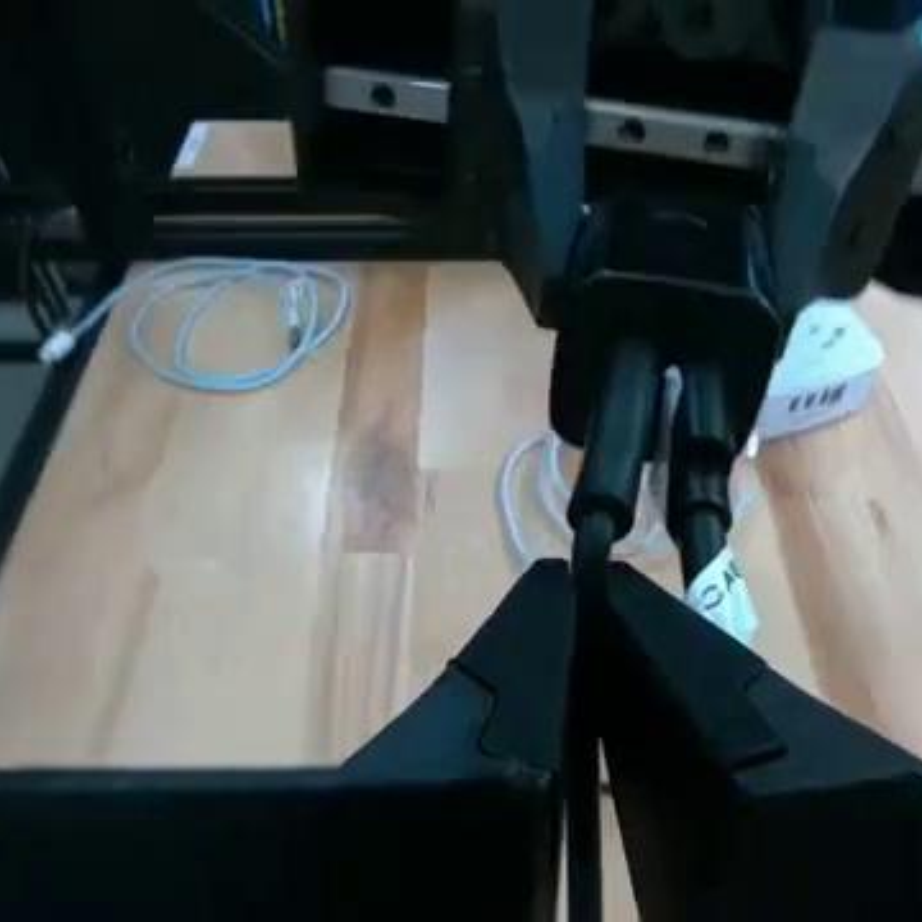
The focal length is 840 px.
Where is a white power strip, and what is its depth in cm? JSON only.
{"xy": [825, 370], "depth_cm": 44.9}
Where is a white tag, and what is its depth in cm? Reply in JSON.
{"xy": [731, 592], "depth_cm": 10.0}
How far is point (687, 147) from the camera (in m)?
0.19
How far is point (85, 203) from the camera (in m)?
0.52
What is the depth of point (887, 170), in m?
0.17
